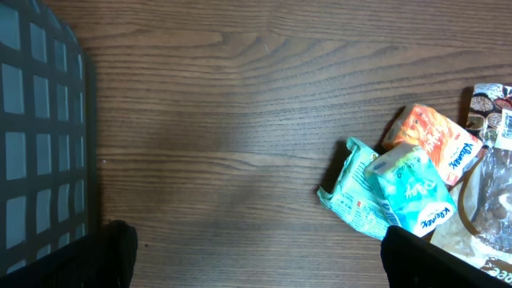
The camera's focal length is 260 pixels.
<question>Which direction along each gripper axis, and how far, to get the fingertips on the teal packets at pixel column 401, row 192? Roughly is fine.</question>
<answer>right by 12 cm; down by 6 cm; forward by 11 cm</answer>
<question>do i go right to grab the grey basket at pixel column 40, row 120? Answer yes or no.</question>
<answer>no</answer>
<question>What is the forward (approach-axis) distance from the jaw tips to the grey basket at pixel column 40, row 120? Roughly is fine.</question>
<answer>8 cm</answer>
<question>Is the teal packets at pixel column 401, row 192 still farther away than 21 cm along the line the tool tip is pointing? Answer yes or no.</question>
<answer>no</answer>
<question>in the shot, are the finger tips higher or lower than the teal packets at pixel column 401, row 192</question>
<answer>lower</answer>
